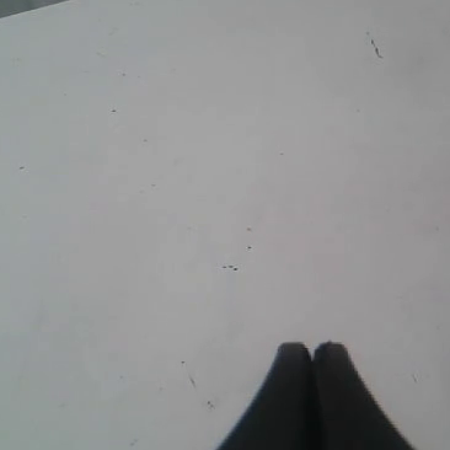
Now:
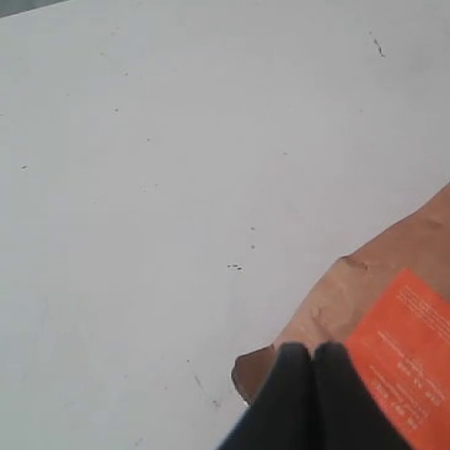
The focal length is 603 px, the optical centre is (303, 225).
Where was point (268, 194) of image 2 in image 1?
[265, 195]
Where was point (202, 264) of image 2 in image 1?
[198, 266]
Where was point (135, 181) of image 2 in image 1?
[132, 182]
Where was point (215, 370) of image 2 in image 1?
[211, 372]
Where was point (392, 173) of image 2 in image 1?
[389, 174]
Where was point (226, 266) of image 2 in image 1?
[223, 267]
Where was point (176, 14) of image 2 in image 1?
[174, 14]
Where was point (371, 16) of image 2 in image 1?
[369, 17]
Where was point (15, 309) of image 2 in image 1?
[11, 310]
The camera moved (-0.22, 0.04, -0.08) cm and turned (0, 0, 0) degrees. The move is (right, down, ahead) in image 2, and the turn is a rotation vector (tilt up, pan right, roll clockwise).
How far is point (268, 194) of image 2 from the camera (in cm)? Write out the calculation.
In image 1: (265, 195)
Lens distortion: small
Without the rotation = (265, 195) rotated by (0, 0, 0) degrees = (265, 195)
Disparity in x = 265 − 268 = -3 px, too small to triangulate
Estimated depth ≈ 37.2 cm
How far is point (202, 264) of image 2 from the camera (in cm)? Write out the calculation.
In image 1: (198, 266)
Lens distortion: small
Without the rotation = (198, 266) rotated by (0, 0, 0) degrees = (198, 266)
Disparity in x = 198 − 202 = -4 px, too small to triangulate
Estimated depth ≈ 34.0 cm
